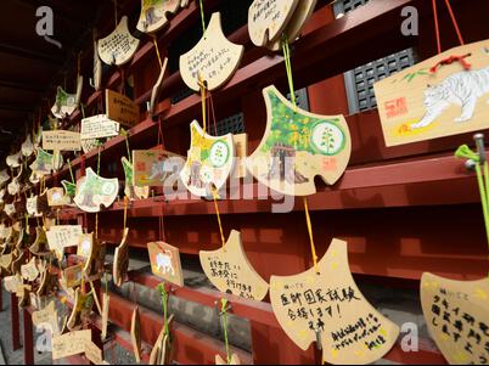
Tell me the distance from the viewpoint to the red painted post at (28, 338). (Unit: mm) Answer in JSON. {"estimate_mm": 1460}
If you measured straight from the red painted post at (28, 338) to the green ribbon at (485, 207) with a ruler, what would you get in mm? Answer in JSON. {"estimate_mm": 1778}
